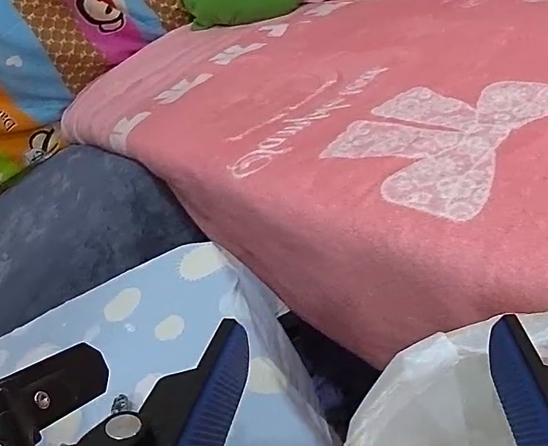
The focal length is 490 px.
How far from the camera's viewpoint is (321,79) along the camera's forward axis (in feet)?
2.467

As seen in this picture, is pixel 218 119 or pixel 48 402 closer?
pixel 48 402

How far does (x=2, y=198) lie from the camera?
1010mm

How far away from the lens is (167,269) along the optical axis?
57.2 centimetres

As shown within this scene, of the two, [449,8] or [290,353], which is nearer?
[290,353]

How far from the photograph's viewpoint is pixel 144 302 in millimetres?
537

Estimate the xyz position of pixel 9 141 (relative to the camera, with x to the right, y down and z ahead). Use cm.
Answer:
(-61.4, -17.5, 99.8)

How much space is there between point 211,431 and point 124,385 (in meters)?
0.391

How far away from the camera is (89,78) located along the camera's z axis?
1117mm

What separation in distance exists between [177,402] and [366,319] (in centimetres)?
44.9

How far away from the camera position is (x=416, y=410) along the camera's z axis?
1.111ft

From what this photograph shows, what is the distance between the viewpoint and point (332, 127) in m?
0.602

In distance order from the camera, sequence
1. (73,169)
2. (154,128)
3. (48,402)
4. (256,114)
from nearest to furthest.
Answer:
(48,402) → (256,114) → (154,128) → (73,169)

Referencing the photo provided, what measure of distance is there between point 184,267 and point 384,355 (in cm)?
24.9

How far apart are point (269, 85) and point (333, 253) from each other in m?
0.395

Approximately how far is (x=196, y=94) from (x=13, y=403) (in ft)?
2.623

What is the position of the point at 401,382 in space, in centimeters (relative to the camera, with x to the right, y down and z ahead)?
(8.6, 11.3, 32.6)

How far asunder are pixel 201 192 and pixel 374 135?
0.869ft

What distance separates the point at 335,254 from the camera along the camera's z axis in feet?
1.624

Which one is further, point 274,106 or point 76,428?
point 274,106

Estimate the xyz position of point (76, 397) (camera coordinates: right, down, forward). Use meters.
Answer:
(-0.065, 0.055, 0.143)

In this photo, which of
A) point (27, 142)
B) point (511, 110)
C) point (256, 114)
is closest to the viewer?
point (511, 110)

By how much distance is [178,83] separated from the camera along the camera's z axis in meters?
0.945
